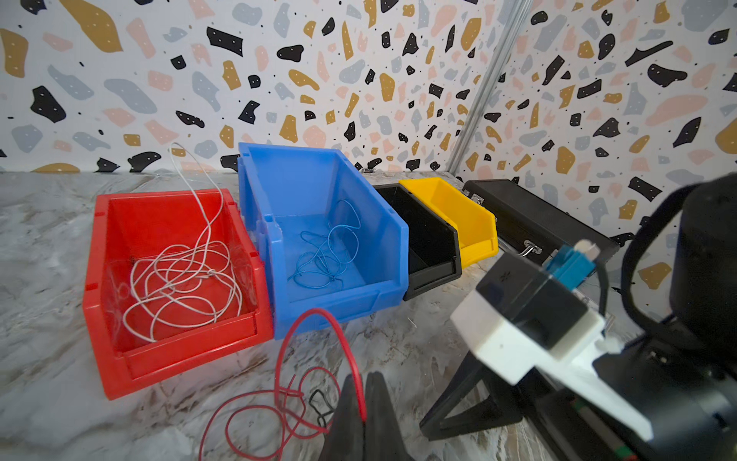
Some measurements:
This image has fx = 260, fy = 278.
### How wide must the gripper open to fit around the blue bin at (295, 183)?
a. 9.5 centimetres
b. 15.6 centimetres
b.

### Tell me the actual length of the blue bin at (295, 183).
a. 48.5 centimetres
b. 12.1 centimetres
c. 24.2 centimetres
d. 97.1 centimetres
c.

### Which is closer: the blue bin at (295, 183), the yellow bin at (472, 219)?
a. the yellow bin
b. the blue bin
b.

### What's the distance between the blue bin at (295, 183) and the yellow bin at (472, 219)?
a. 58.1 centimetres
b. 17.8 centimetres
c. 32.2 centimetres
c.

